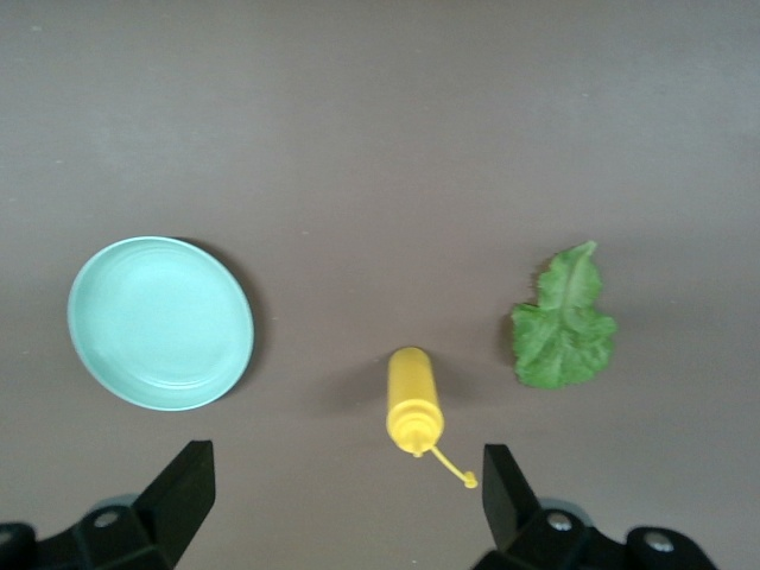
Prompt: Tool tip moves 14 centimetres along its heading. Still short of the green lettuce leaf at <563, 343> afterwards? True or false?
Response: True

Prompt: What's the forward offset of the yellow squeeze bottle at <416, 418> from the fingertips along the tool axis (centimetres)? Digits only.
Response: 20.6

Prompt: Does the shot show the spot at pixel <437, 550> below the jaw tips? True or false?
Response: True

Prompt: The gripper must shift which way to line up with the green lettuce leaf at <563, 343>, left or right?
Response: right

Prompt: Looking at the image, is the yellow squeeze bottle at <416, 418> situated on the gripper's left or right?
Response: right

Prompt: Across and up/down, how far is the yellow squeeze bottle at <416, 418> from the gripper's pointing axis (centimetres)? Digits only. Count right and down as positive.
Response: 4.0, 7.3

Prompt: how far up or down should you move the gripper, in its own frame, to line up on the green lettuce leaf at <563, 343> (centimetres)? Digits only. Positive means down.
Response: 4.3

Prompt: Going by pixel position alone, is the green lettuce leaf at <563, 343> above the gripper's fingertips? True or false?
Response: True

